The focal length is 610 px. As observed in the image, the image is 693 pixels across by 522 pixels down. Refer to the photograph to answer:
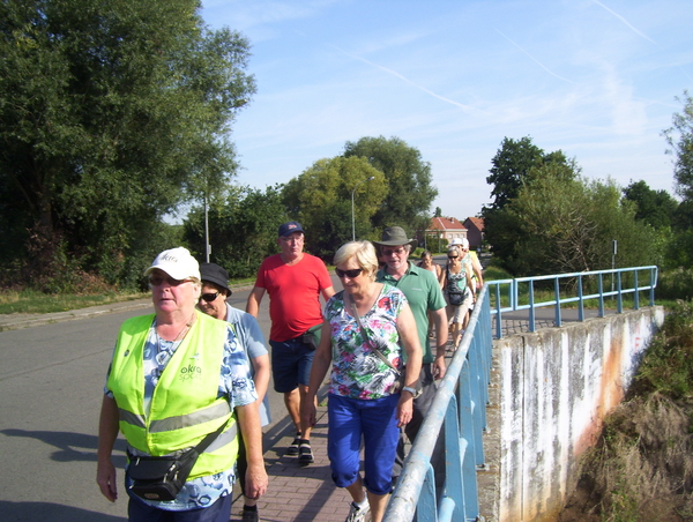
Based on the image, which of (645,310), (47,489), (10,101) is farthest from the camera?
(10,101)

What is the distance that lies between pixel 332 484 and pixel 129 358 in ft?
7.86

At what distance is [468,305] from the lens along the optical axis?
8406mm

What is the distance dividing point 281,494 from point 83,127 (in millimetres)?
18487

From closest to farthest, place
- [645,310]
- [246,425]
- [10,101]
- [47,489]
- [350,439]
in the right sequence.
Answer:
[246,425] → [350,439] → [47,489] → [645,310] → [10,101]

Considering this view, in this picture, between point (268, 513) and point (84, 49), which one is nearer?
point (268, 513)

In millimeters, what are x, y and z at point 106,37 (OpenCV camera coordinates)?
(-7913, -7379, 20094)

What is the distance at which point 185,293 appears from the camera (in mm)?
2504

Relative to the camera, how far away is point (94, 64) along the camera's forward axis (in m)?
20.4

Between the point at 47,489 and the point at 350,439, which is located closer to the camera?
the point at 350,439

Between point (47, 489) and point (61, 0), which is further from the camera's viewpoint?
point (61, 0)

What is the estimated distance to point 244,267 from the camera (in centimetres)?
3341

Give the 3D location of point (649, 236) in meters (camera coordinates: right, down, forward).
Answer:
(12.17, -1.00, 24.44)

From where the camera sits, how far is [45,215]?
70.7 ft

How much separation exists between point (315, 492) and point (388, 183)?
61.7 m

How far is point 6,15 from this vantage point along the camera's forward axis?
19203 millimetres

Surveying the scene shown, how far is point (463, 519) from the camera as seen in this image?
2430 millimetres

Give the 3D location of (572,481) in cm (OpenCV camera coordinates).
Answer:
(423, 412, 1139)

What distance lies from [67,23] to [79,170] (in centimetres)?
468

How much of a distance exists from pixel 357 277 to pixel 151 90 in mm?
19140

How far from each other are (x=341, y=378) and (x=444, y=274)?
18.5 feet

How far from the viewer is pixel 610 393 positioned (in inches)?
513

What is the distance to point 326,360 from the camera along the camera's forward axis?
11.7 ft
